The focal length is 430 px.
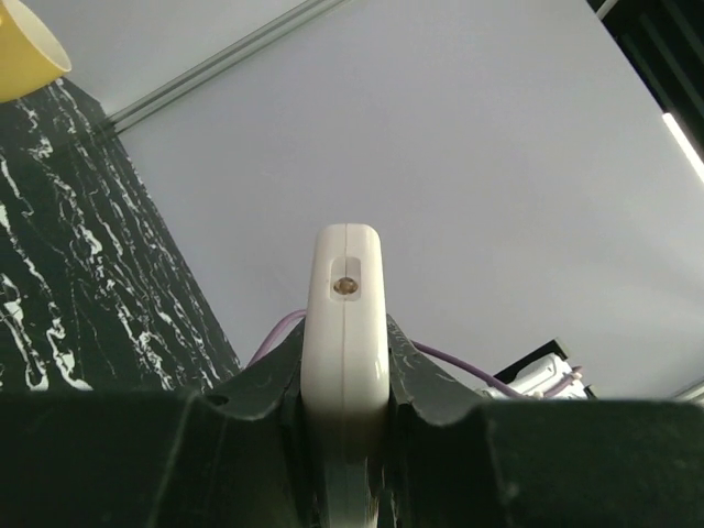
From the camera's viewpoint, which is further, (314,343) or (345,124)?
(345,124)

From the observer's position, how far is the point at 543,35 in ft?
2.812

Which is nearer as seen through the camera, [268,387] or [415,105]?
[268,387]

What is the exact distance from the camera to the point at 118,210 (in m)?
0.649

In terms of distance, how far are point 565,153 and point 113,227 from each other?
813 millimetres

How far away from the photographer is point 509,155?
0.846 m

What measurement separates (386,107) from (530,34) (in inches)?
12.84

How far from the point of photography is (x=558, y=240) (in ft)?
2.725

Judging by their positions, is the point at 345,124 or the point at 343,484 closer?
the point at 343,484

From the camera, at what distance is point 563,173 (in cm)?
83.7

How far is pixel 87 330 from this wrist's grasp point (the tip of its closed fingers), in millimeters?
397

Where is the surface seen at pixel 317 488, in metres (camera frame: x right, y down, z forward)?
(-0.008, 0.051, 0.099)

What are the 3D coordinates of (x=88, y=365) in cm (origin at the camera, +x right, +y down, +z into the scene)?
(-25.6, 9.4, 41.0)

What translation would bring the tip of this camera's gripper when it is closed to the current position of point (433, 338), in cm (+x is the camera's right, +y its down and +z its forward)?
(15.7, 11.6, 68.0)

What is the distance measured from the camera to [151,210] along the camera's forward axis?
77.1 centimetres

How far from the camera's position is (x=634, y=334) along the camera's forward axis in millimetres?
813

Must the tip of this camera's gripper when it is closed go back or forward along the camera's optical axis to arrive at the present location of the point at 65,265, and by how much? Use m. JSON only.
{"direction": "forward", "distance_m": 0.308}

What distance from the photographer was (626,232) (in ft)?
2.705

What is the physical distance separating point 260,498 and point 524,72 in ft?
3.180

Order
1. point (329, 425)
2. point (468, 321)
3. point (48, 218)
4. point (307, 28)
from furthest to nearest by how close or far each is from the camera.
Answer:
point (307, 28) → point (468, 321) → point (48, 218) → point (329, 425)

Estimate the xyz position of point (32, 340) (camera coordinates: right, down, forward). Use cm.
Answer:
(-27.5, 6.2, 36.3)

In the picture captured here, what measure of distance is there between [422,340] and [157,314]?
47.7cm

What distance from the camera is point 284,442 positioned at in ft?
0.215

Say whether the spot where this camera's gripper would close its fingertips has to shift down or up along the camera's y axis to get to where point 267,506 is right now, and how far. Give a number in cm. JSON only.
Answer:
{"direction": "down", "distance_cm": 1.7}

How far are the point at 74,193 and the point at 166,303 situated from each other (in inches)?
7.49

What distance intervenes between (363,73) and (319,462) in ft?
2.953

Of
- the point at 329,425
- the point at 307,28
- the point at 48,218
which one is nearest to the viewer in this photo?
the point at 329,425
